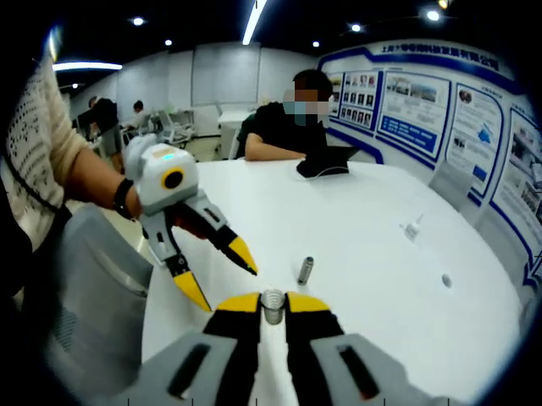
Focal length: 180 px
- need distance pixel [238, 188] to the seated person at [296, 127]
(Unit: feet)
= 1.5
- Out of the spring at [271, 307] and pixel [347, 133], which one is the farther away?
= pixel [347, 133]
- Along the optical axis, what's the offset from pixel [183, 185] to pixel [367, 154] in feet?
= 8.0
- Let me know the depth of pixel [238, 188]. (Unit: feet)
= 1.7
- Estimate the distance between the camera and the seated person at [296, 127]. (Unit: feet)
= 2.5
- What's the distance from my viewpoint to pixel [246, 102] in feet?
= 12.8
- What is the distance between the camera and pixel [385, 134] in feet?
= 6.9
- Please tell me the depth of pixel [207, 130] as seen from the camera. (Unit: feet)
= 13.4
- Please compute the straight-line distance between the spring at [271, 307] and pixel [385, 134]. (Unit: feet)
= 9.4
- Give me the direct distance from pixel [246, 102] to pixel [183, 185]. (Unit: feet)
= 15.1
